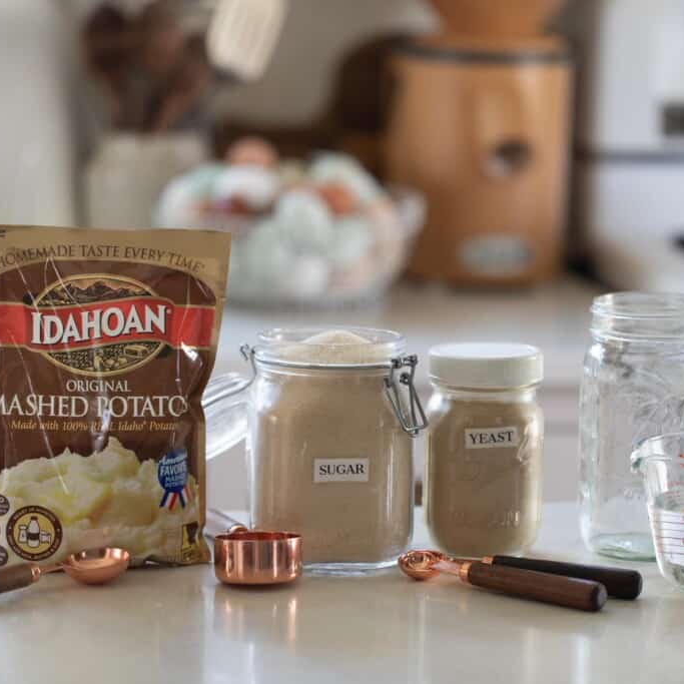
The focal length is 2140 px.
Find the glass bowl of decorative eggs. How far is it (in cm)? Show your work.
Position in the image: (298, 224)
Opposite edges: (161, 196), (409, 247)
Size in the image = √((409 − 161)² + (247 − 196)²) = 253 px
Physical size ≈ 27.9 cm
Depth = focal length × physical size / size in the image = 2140 × 27.9 / 253 = 236.0 cm
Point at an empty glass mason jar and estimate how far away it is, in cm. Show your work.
Position in the image: (641, 403)
Opposite edges: (600, 553), (672, 294)
Size in the image = √((672 − 600)² + (553 − 294)²) = 269 px
Physical size ≈ 17.8 cm
Depth = focal length × physical size / size in the image = 2140 × 17.8 / 269 = 141.6 cm
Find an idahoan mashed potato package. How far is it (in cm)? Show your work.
Position in the image: (94, 389)
Opposite edges: (82, 549), (106, 231)
Size in the image = √((106 − 82)² + (549 − 231)²) = 319 px
Physical size ≈ 20.0 cm
Depth = focal length × physical size / size in the image = 2140 × 20.0 / 319 = 134.2 cm
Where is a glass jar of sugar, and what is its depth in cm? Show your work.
Position in the image: (324, 441)
Opposite edges: (290, 330), (366, 570)
Size in the image = √((366 − 290)² + (570 − 330)²) = 252 px
Physical size ≈ 15.9 cm
Depth = focal length × physical size / size in the image = 2140 × 15.9 / 252 = 135.0 cm
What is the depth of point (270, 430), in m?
1.35
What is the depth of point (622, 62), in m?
2.70
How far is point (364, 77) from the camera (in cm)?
284.7
